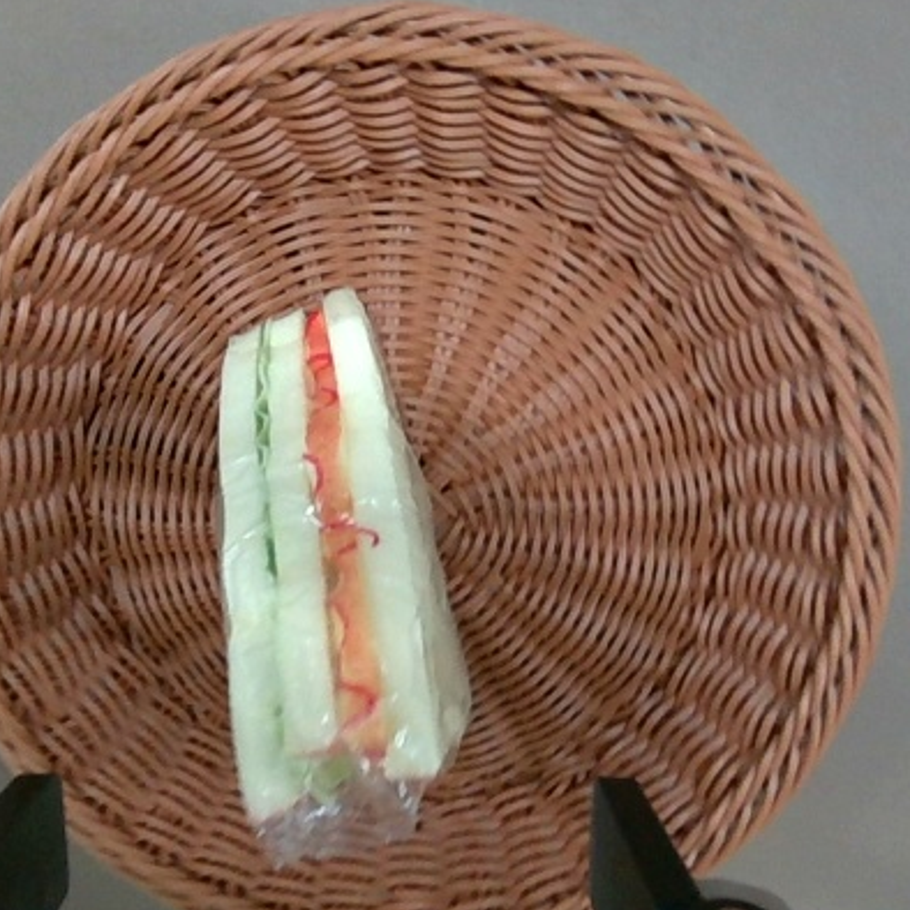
**Question:** So, is the round reddish-brown wicker basket @ (x=673, y=400) currently right of my fingers?
[1] No
[2] Yes
**Answer:** [2]

**Question:** Can you tell me if the round reddish-brown wicker basket @ (x=673, y=400) is right or left of the sandwich in this shot?
[1] right
[2] left
**Answer:** [1]

**Question:** To drag the round reddish-brown wicker basket @ (x=673, y=400) across to the sandwich, does it go up or down in the image?
[1] up
[2] down
**Answer:** [2]

